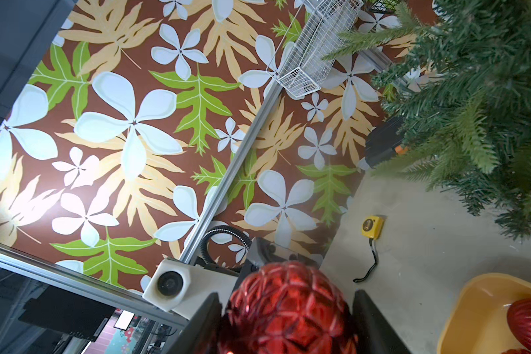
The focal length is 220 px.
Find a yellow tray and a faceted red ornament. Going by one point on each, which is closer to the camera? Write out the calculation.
Yellow tray: pixel (476, 337), depth ≈ 33.1 cm
Faceted red ornament: pixel (288, 332), depth ≈ 7.2 cm
Comparison: 7.2 < 33.1
Closer to the camera: faceted red ornament
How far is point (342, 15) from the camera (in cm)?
60.2
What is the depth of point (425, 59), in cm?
20.9
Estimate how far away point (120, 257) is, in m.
0.63
